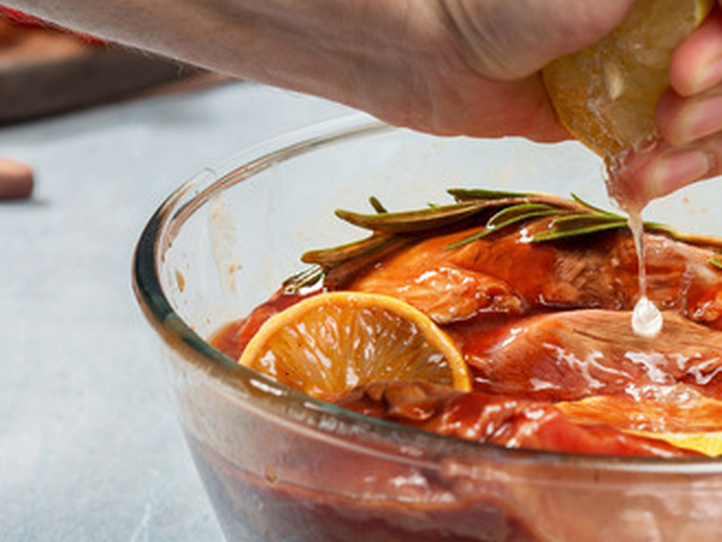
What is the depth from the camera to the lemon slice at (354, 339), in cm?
171.5
